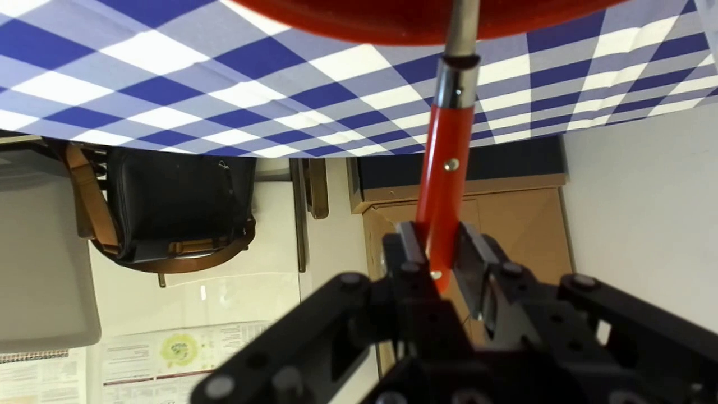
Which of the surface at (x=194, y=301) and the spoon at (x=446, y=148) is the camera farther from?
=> The surface at (x=194, y=301)
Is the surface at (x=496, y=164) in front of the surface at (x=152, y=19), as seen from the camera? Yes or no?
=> No
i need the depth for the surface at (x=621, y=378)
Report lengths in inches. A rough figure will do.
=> About 3 inches
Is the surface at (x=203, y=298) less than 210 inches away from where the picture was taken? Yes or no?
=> Yes
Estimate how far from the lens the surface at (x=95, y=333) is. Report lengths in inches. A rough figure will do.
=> About 46 inches
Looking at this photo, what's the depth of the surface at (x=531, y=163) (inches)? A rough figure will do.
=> About 43 inches
